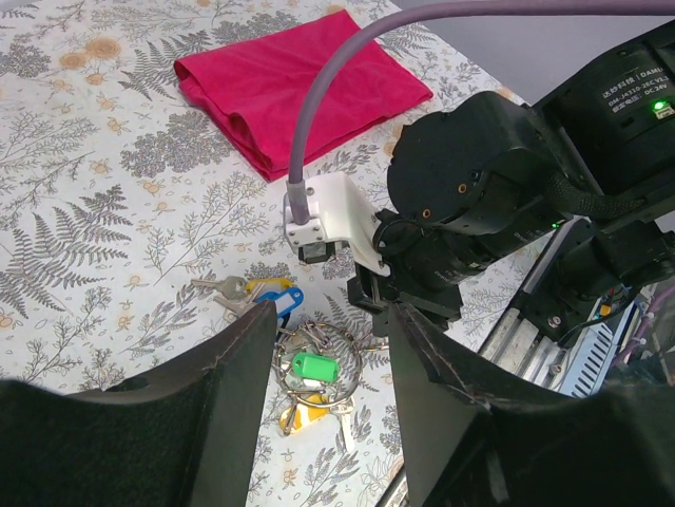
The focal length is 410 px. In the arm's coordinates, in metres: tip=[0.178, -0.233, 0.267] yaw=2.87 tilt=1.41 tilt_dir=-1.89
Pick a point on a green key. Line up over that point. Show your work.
Green key: pixel (312, 367)
Spot straight below the gripper: (265, 420)
Error right in the image ≈ 0.038 m
Error up in the image ≈ 0.046 m
Image right, in the arm's axes = (cos(yaw), sin(yaw)) = (cos(2.87), sin(2.87)) = (-0.963, 0.268)
Image up, in the arm's axes = (-sin(yaw), cos(yaw)) = (-0.268, -0.963)
Move = error right * image right + error up * image up = 0.038 * (-0.963, 0.268) + 0.046 * (-0.268, -0.963) = (-0.049, -0.034) m
Target = tip + move = (0.178, -0.233) + (-0.049, -0.034) = (0.129, -0.267) m
Distance to move = sqrt((-0.049)^2 + (-0.034)^2) = 0.060 m
Lined up to begin with (within 0.02 m)? 0.060 >= 0.02, so no
